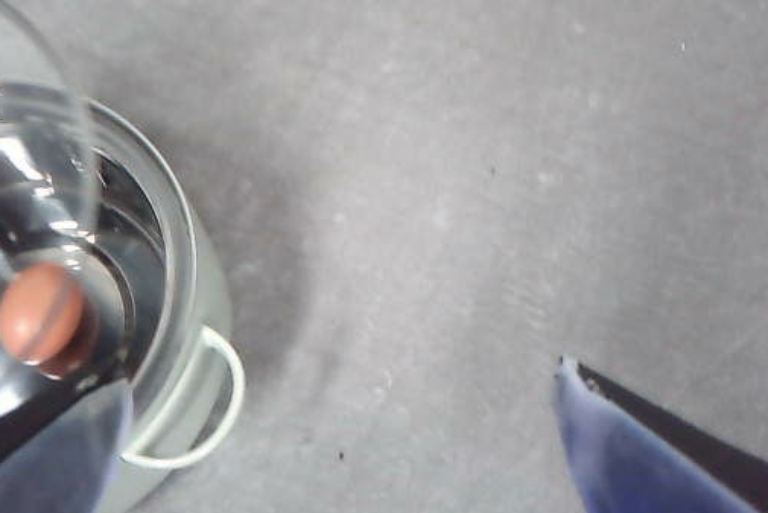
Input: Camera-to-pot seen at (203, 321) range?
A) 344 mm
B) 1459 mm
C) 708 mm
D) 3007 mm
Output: A
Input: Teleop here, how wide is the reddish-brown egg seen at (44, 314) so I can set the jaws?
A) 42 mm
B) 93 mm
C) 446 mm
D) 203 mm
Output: A
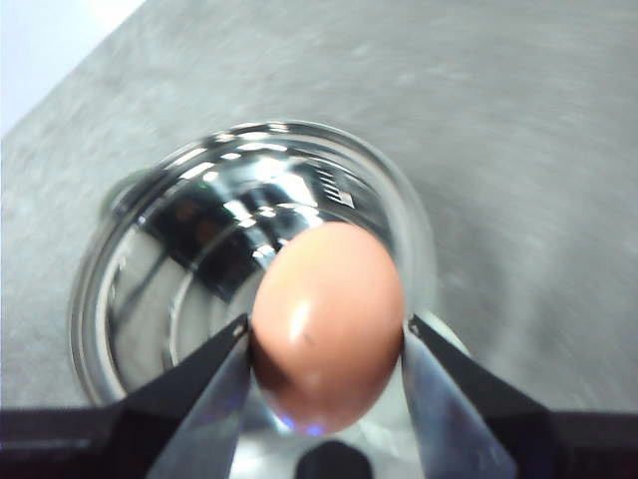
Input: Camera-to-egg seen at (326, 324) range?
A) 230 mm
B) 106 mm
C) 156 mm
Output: B
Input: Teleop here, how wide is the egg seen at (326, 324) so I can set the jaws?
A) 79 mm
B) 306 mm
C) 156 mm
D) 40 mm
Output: D
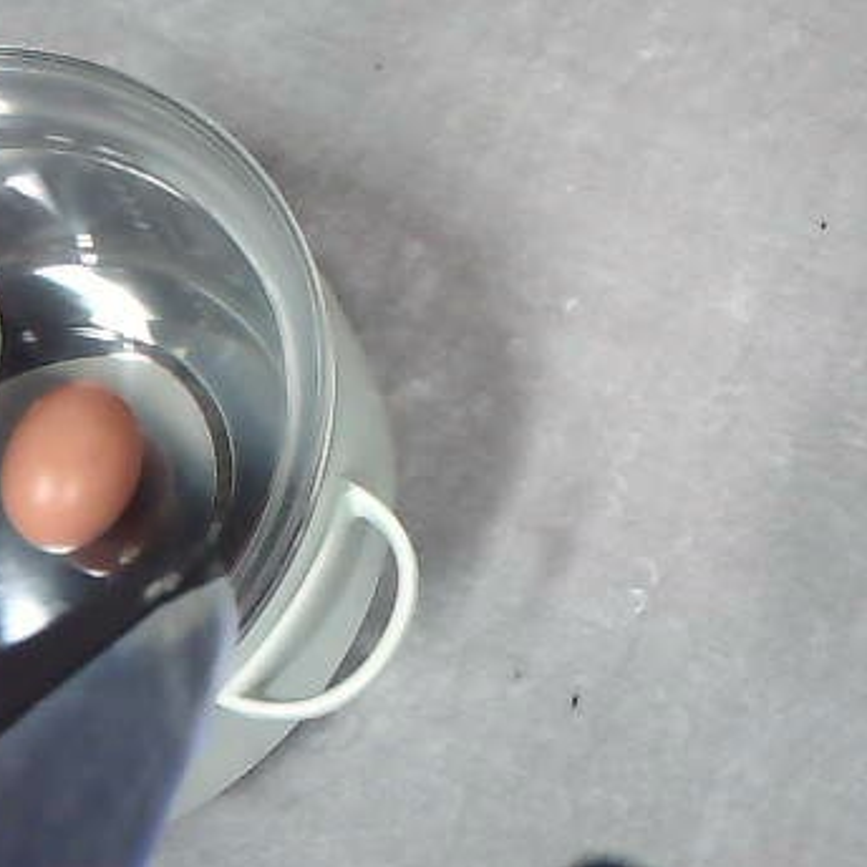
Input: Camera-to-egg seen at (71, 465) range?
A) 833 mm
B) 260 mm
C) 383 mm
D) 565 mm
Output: C
